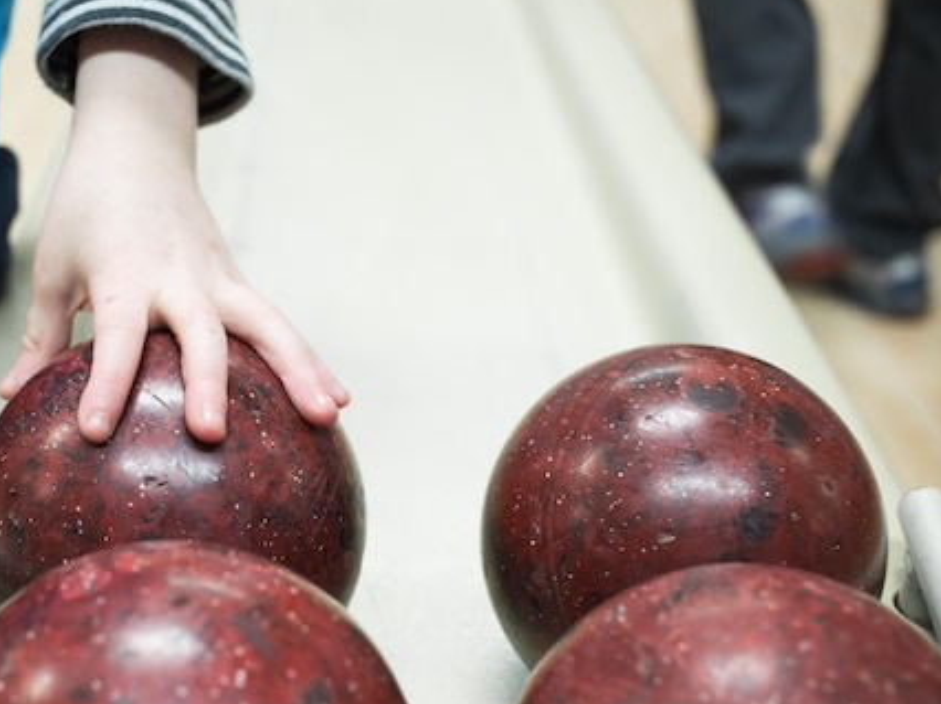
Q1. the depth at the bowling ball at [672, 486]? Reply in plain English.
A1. Roughly 721 mm.

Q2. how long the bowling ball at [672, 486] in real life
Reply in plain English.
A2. About 131 mm.

